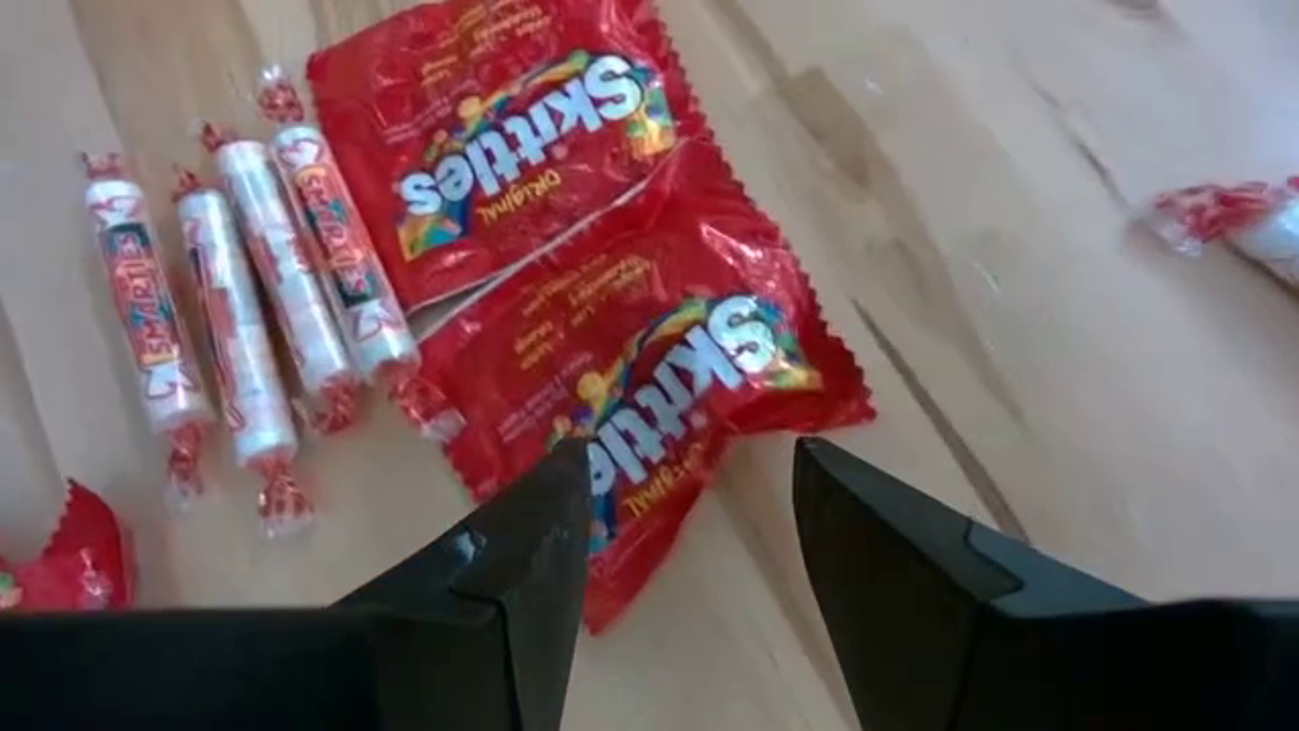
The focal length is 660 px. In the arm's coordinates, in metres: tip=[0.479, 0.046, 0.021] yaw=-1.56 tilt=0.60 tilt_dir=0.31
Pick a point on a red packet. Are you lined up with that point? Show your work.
Red packet: at (508, 108)
Spot straight below the gripper: (717, 478)
Error right in the picture ≈ -0.044 m
Error up in the picture ≈ 0.079 m
Picture right, in the arm's axes = (cos(yaw), sin(yaw)) = (cos(-1.56), sin(-1.56)) = (0.011, -1.000)
Picture up, in the arm's axes = (-sin(yaw), cos(yaw)) = (1.000, 0.011)
Move = error right × picture right + error up × picture up = -0.044 × (0.011, -1.000) + 0.079 × (1.000, 0.011) = (0.079, 0.045) m
Goal = tip + move = (0.479, 0.046) + (0.079, 0.045) = (0.558, 0.091) m
Length of the move = √(0.079² + 0.045²) = 0.091 m
Lined up (within 0.02 m)? 0.091 ≥ 0.02, so no
